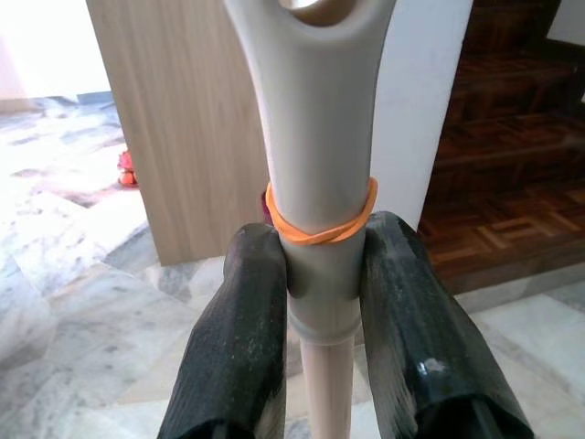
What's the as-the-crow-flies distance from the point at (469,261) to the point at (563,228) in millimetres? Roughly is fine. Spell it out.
three hundred fifty-seven millimetres

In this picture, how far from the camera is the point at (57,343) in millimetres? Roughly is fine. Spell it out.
nine hundred eighty-three millimetres

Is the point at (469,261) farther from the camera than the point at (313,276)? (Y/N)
Y

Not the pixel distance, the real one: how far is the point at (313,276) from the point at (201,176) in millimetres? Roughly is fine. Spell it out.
one thousand thirty-eight millimetres

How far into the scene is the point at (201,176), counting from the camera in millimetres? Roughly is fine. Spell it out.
one thousand seventy-six millimetres

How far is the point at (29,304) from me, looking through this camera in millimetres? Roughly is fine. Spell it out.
one thousand ninety-seven millimetres

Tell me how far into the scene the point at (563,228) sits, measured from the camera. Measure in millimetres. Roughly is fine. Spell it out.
one thousand sixty-one millimetres

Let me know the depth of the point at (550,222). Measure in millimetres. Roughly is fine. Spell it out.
one thousand eighty-one millimetres

